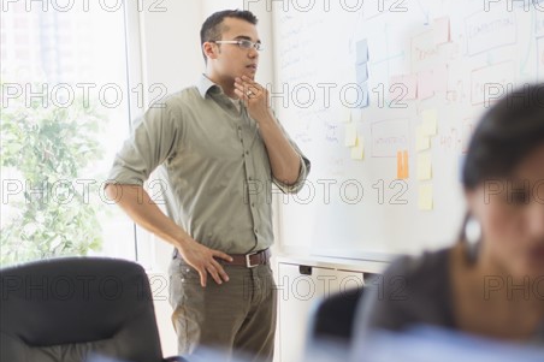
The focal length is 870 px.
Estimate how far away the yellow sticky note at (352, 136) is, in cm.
332.0
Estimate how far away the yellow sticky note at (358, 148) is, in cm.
327.7
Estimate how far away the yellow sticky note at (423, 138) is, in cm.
289.1
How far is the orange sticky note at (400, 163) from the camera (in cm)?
302.3
